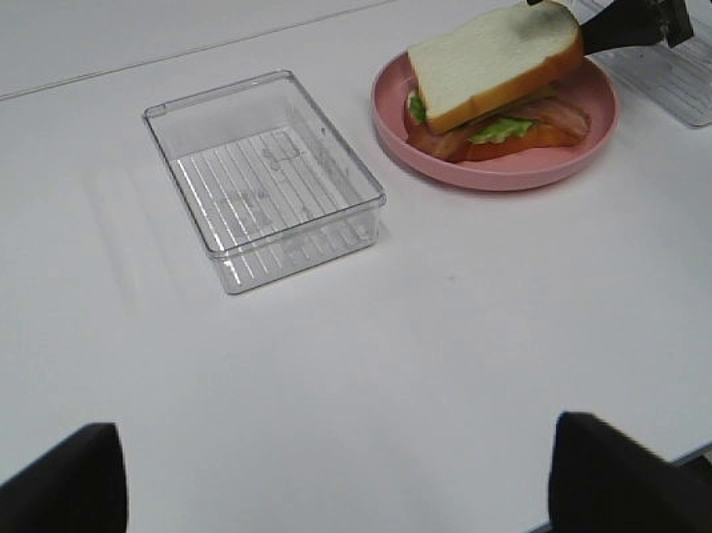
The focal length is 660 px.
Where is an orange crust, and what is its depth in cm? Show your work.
Pixel: (556, 65)
Edge pixels: (434, 132), (583, 46)
Size in pixels = √((583 − 434)² + (132 − 46)²) = 172 px
Real size ≈ 13.1 cm
Depth = focal length × real size ÷ size in pixels = 660 × 13.1 ÷ 172 = 50.3 cm
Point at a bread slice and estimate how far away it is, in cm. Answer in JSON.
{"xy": [510, 52], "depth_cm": 54.2}
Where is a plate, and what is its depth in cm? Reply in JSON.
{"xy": [536, 167], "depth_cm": 54.1}
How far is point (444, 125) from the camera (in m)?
0.53
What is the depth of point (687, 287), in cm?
45.7
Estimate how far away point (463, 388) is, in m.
0.41
